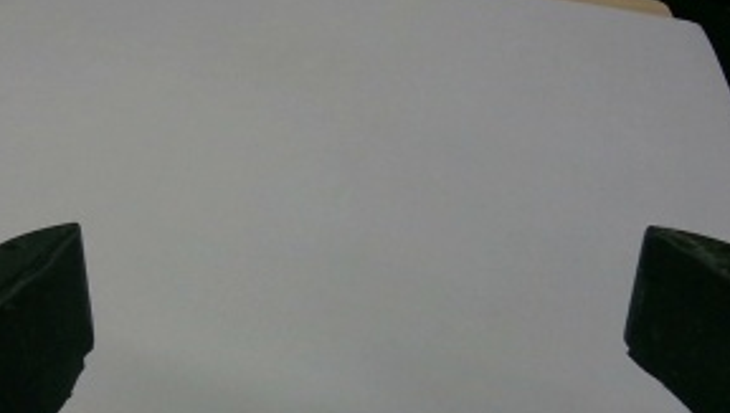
Distance of point (x=439, y=216) from the lens in inches? Round it. Write numbers in words. Ten inches
Point (x=249, y=401) further away than point (x=102, y=36)? Write 1 for yes and 0 for no. 0
is point (x=373, y=95) nearer to camera compared to point (x=69, y=345)
Write 1 for yes and 0 for no. 0
Distance of point (x=148, y=317) from the lens in inches? Round it. Write numbers in words. Eight inches
